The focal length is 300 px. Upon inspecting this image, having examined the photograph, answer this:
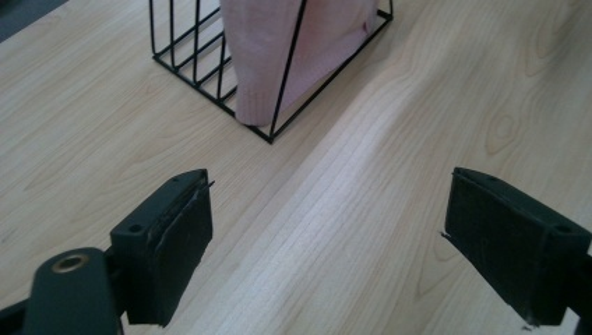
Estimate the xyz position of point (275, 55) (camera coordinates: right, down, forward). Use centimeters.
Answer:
(-1.3, -7.2, 19.5)

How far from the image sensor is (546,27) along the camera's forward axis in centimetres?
29.8

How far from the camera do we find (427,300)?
196 millimetres

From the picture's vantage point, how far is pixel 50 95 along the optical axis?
0.288m

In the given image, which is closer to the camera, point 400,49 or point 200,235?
point 200,235

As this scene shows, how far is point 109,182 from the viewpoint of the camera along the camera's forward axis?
0.244m

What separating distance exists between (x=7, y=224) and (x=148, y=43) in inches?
7.97

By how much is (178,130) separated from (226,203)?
0.084m

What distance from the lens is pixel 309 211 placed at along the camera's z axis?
226 mm

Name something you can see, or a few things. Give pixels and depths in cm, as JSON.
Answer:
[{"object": "rack", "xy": [211, 63], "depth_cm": 29.6}, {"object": "pink cloth", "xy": [285, 48], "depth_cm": 19.5}]

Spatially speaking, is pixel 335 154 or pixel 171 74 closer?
pixel 335 154

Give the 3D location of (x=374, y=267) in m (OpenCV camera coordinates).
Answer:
(0.053, 0.068, 0.207)

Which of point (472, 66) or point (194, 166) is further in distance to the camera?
point (472, 66)

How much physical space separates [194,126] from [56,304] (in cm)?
22.7

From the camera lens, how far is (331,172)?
240mm

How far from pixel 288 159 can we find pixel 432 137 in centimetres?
12.0

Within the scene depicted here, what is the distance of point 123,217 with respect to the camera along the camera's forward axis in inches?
9.09

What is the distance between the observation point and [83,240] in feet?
0.734
